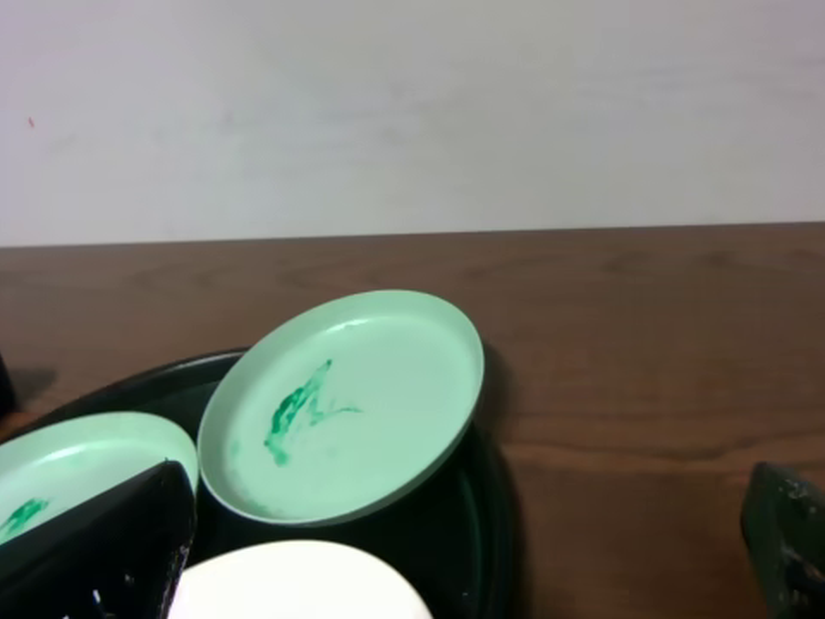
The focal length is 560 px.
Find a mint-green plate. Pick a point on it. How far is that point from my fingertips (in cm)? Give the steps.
Where the fingertips would meet: pixel (457, 512), depth ≈ 9.5 cm
Mint-green plate: pixel (336, 420), depth ≈ 35.2 cm
Forward = object depth − fingertip depth = 35.2 − 9.5 = 25.7 cm
Right of the fingertips ≈ -7.7 cm
Down from the fingertips ≈ 3.7 cm
Distance = √(forward² + right² + down²) = √(25.7² + (-7.7)² + 3.7²) = 27.1 cm
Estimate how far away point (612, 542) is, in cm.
27.2
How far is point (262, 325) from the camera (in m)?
0.501
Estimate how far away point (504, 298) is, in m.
0.491
